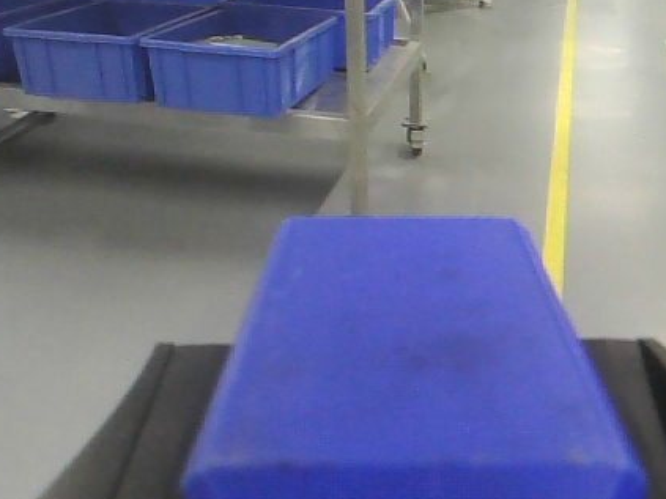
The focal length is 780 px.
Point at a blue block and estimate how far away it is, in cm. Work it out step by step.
Location: (411, 428)
Opposite edges: (213, 402), (610, 402)
Size in pixels = 610 − 213 = 397 px
Real size ≈ 3.9 cm
Distance from the camera = focal length × real size ÷ size in pixels = 780 × 3.9 ÷ 397 = 7.7 cm
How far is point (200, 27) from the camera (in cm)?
202.2
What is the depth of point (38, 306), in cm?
176.4
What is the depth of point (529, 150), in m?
2.54
